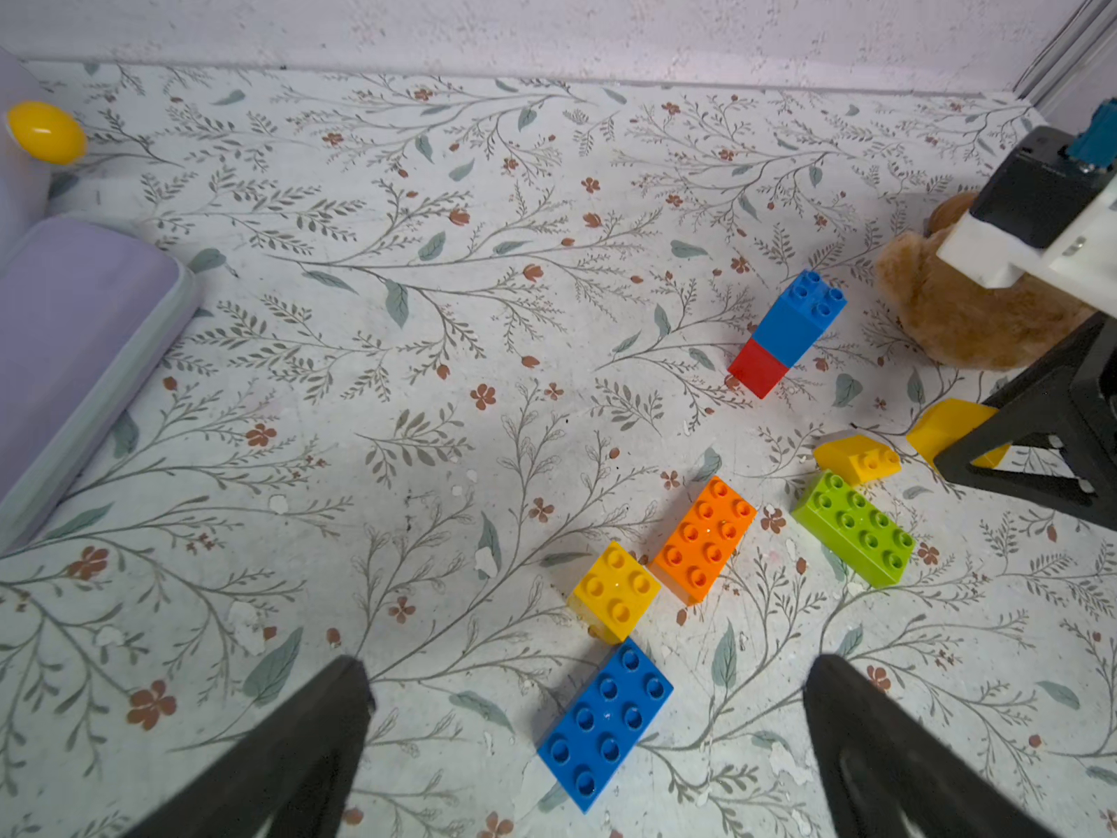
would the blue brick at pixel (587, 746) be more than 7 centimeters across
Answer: No.
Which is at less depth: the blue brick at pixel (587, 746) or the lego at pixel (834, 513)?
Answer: The blue brick.
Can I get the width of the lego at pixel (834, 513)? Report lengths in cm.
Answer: 3.5 centimeters.
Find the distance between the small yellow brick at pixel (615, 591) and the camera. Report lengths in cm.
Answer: 22.3 centimeters.
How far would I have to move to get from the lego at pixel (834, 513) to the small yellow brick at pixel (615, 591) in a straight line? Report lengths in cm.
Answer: 14.1 centimeters.
